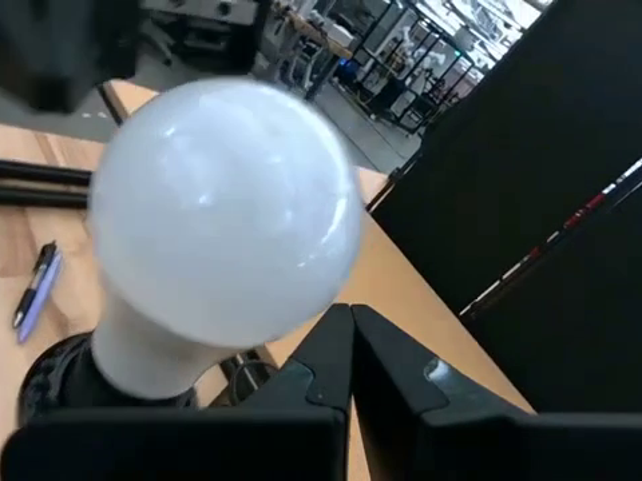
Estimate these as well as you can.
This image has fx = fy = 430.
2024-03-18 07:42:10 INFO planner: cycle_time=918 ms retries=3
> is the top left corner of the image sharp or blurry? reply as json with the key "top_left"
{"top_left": "blurry"}
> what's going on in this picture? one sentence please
a gripper's dark fingers are close to a big white light bulb standing in a black base on a wooden table, with pens beside it and a cluttered workshop in the background.
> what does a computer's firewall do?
it filters network traffic and blocks connections that aren't allowed.
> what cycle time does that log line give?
the log line gives a cycle time of 918 ms.
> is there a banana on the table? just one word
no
> How far does the camera sit from the point at (300, 116) (meters)?
Depth: 0.092 meters.
